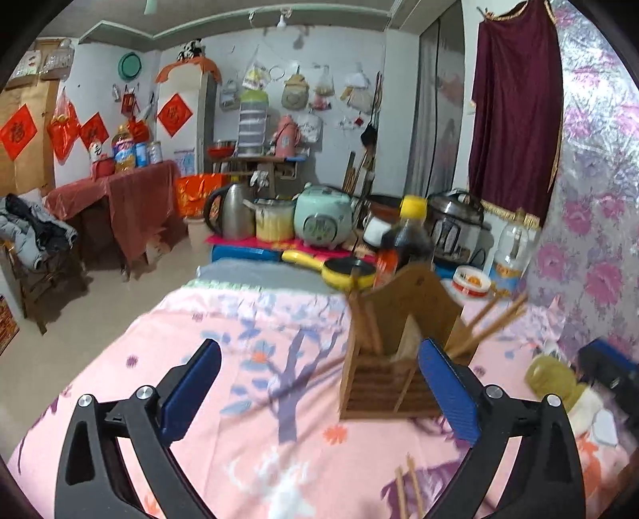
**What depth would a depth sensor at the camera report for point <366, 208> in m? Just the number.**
0.92

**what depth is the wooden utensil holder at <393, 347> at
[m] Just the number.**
0.29

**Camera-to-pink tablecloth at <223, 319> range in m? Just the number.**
0.45

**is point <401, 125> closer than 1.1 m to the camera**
no

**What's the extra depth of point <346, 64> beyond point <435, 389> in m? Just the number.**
1.59

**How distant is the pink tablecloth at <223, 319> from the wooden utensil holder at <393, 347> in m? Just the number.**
0.33

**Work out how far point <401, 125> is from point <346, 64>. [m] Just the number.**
0.81

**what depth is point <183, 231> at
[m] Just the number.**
2.01

